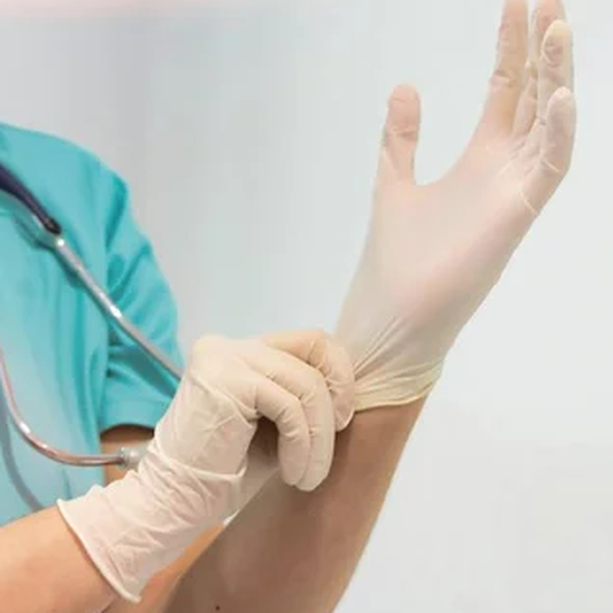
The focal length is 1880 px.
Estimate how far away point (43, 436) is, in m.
0.968
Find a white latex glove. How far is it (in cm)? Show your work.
Location: (455, 211)
Opposite edges: (359, 407), (559, 2)
Size in pixels = sqrt((559 - 359)^2 + (407 - 2)^2) = 452 px
True size ≈ 21.3 cm
Depth = focal length * true size / size in pixels = 1880 * 21.3 / 452 = 88.6 cm
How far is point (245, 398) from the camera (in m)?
0.863
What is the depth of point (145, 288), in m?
1.077
